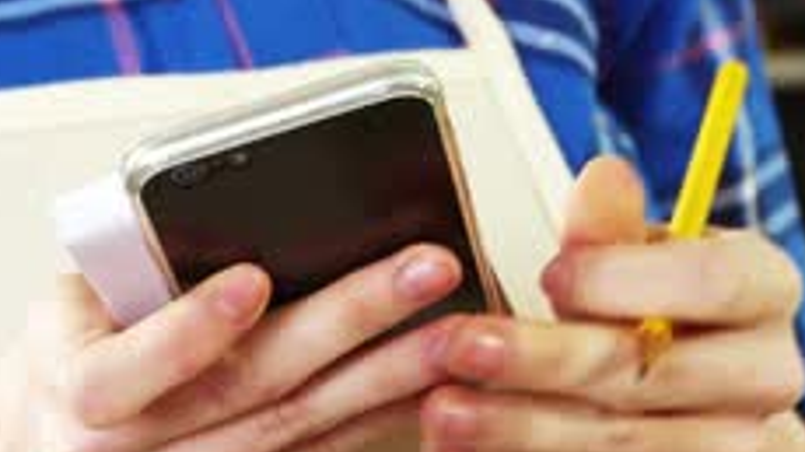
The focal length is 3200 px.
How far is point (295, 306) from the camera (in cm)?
70.3
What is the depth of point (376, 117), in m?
0.706
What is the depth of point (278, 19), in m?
0.800
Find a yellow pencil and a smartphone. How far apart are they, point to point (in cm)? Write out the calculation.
Yellow pencil: pixel (698, 187), depth ≈ 72.9 cm
Smartphone: pixel (313, 187), depth ≈ 70.8 cm
Gap in the image plane ≈ 8.6 cm
Depth gap = 72.9 - 70.8 = 2.1 cm
Straight-line distance = √(gap in the image plane² + depth gap²) = √(8.6² + 2.1²) = 8.9 cm
